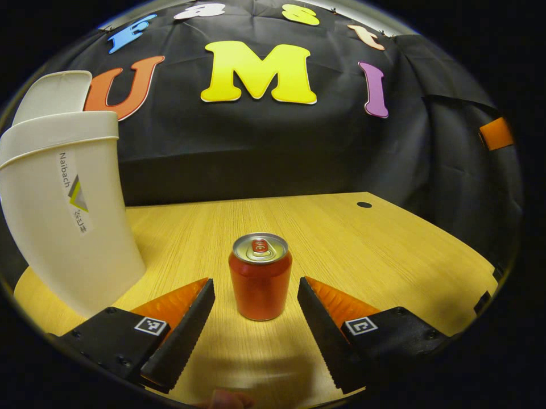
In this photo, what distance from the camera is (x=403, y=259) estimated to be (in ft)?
0.901

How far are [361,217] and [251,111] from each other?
449 millimetres

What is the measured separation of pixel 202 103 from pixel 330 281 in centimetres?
55.4

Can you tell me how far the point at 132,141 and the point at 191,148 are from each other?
196 mm

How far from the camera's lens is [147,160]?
0.420 meters

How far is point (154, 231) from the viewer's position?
0.367m

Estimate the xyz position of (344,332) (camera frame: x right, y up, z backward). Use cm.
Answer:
(3.8, -7.3, -6.5)

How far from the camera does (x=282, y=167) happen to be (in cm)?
54.3

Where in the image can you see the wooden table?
(352, 250)

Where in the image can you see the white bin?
(62, 209)

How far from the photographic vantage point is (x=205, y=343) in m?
0.131

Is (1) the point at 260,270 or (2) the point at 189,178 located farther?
(2) the point at 189,178

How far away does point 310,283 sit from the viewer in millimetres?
129

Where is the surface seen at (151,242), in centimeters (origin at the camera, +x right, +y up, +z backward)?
(-26.2, -9.3, -32.2)

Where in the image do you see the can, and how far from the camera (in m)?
(260, 276), 0.144 m

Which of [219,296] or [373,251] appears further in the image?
[373,251]

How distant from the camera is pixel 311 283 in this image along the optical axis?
13.0cm

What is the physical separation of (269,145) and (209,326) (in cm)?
49.5

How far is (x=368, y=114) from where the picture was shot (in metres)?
0.521

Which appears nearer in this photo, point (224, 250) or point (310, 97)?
point (224, 250)
